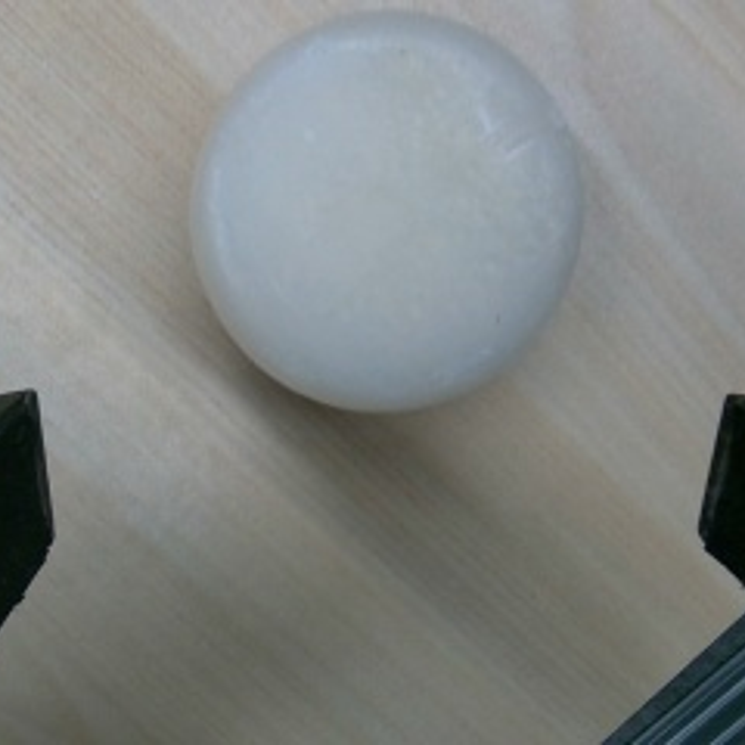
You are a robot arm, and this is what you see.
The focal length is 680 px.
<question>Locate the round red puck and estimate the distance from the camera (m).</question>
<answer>I can't see the round red puck here.</answer>
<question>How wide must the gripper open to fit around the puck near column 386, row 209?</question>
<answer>0.060 metres</answer>
